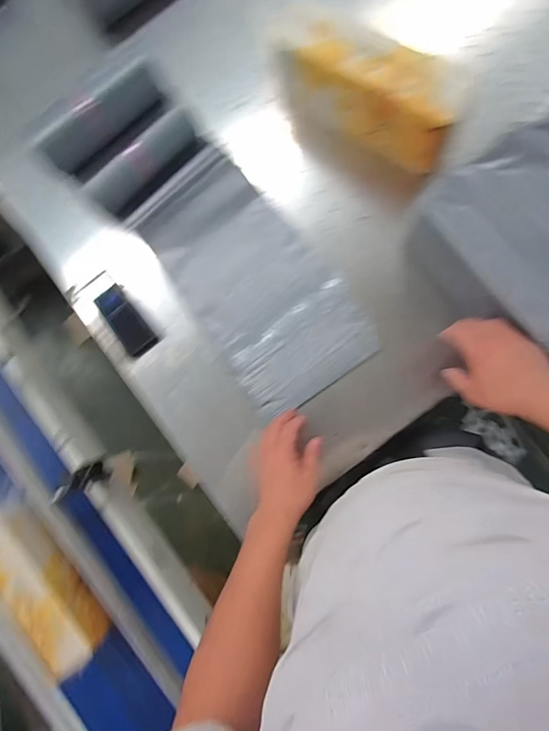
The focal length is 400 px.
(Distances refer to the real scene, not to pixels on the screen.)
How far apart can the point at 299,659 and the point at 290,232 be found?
1.982 feet

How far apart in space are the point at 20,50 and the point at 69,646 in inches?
46.83

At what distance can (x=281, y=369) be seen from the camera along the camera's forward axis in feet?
2.14

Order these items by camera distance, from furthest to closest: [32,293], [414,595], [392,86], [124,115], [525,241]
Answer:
[32,293] → [124,115] → [392,86] → [525,241] → [414,595]

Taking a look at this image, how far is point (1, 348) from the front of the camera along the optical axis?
875 mm

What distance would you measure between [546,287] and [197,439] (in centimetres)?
56.5

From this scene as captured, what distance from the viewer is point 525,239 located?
524mm

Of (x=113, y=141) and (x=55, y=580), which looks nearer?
(x=113, y=141)

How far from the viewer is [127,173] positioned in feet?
2.31

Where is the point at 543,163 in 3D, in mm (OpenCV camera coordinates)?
(354, -266, 523)

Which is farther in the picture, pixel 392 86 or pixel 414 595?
pixel 392 86

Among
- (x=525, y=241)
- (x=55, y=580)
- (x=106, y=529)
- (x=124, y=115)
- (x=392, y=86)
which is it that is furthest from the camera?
(x=106, y=529)

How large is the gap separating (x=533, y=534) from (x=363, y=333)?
43.1cm

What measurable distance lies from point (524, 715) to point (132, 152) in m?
0.82

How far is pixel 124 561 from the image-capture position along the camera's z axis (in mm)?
845

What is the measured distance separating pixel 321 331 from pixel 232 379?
17.1 cm

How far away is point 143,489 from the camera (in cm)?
152.2

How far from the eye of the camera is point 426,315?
68.6 cm

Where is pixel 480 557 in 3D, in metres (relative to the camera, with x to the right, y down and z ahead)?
(0.134, 0.125, 0.259)

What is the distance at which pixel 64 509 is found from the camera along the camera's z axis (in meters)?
0.79

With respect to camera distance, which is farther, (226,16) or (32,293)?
(32,293)

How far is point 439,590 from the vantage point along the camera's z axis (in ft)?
0.83

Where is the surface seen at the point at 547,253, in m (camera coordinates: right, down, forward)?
(0.359, -0.147, 0.522)
